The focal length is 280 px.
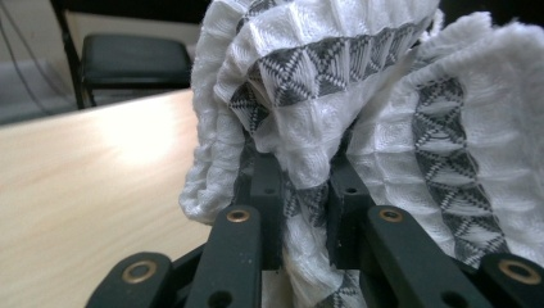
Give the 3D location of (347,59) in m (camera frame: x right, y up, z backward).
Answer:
(0.023, 0.029, -0.084)

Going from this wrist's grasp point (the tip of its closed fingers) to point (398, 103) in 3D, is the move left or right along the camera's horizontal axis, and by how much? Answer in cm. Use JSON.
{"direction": "right", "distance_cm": 4.5}

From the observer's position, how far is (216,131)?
0.355ft

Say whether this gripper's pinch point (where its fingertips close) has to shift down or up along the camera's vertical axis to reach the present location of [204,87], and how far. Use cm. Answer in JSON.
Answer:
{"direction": "up", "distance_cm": 3.3}

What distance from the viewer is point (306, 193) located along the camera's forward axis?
0.286 ft

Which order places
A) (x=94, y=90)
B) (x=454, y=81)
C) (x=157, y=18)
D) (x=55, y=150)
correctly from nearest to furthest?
(x=454, y=81)
(x=55, y=150)
(x=157, y=18)
(x=94, y=90)

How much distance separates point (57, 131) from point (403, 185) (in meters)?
0.420

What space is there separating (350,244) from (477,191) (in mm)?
63

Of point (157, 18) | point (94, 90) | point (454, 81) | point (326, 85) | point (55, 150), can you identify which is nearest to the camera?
point (326, 85)

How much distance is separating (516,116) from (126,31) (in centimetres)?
142.7

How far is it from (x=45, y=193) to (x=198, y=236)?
16.9 centimetres

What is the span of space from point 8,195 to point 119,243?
12.9 cm

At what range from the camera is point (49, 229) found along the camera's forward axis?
26.6 cm

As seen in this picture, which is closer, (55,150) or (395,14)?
(395,14)

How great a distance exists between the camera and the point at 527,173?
0.318 ft

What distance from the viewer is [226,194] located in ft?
0.364

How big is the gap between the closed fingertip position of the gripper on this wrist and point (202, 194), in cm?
4.0

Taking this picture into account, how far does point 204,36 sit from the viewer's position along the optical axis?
0.098 meters

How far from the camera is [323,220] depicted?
89 millimetres

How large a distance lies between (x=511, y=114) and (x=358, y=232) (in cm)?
7.0

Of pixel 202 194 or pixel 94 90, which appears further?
pixel 94 90

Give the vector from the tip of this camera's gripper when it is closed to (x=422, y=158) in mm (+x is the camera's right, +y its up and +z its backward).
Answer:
(54, 6, -4)

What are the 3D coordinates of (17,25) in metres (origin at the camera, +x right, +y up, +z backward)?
(-0.974, 0.494, -1.060)

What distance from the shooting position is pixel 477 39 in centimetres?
9.8

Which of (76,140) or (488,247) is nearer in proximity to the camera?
(488,247)

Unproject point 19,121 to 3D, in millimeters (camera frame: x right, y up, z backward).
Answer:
(-1047, 137, -1146)

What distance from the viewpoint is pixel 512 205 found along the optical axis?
99mm
